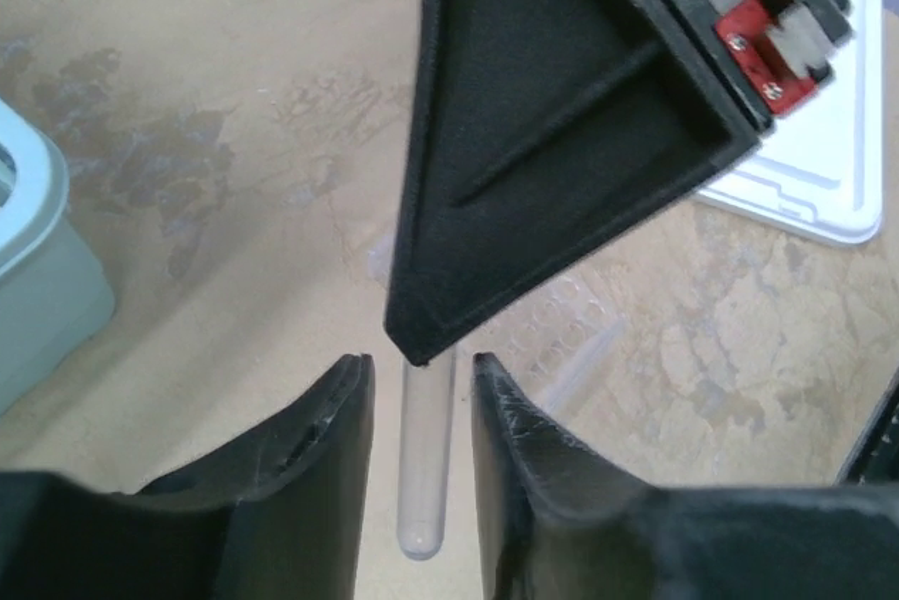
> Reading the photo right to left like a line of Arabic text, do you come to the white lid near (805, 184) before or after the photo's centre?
before
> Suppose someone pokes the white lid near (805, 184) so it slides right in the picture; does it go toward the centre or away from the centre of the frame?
away from the centre
